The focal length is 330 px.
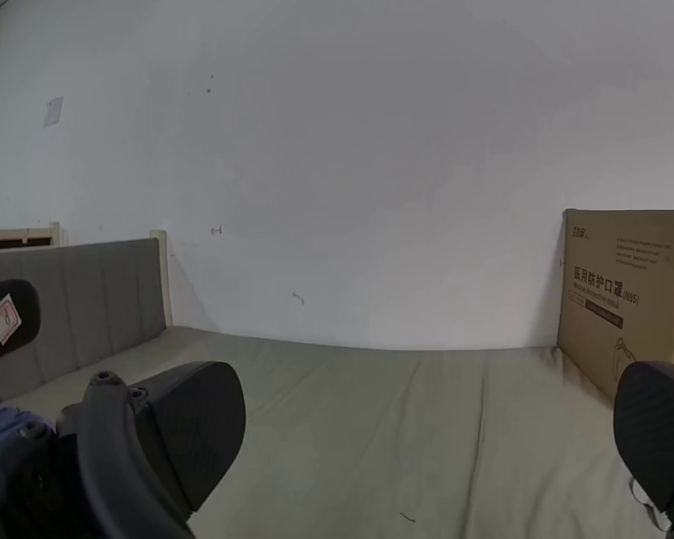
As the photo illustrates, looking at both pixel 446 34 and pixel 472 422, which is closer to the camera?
pixel 472 422

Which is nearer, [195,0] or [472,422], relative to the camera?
[472,422]

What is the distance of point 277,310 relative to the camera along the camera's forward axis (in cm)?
123.4

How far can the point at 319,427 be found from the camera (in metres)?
0.704

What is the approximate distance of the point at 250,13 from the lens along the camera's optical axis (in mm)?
1077

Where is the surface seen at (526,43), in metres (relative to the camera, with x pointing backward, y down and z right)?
(-0.843, -0.795, 0.636)

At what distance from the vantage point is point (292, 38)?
105.4cm

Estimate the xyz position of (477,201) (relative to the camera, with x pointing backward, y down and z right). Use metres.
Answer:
(-1.000, -0.219, 0.455)

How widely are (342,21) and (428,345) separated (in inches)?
47.95

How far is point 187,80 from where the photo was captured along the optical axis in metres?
1.188

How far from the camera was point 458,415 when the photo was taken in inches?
27.78

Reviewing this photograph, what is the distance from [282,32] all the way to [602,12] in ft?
4.250

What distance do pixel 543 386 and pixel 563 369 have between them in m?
0.139

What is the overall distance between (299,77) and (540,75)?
876 mm

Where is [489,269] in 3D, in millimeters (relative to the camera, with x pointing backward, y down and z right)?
(-1031, 11, 504)

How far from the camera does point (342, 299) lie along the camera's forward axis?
116.7 cm

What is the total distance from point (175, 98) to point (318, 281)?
38.38 inches

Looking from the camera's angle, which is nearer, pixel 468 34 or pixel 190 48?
pixel 468 34

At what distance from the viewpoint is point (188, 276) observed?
4.302 feet

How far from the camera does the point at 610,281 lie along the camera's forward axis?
2.163 ft

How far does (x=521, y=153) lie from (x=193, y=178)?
122.7 centimetres
